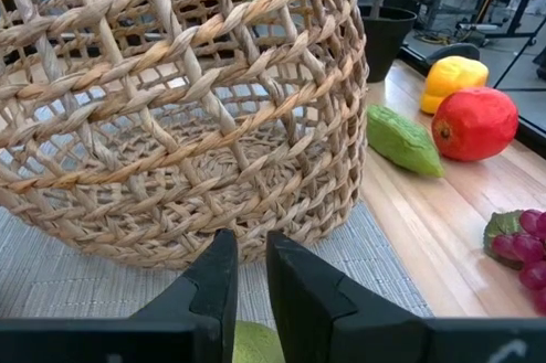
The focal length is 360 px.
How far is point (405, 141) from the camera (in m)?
0.358
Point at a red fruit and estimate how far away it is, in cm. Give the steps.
Position in the image: (475, 119)
Opposite edges: (475, 87), (475, 160)
Apparent size = 160 - 87 = 73 px
Physical size ~ 7.5 cm
Distance from the camera = focal length * physical size / apparent size = 360 * 7.5 / 73 = 37.0 cm
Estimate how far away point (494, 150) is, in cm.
36.2
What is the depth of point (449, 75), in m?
0.456
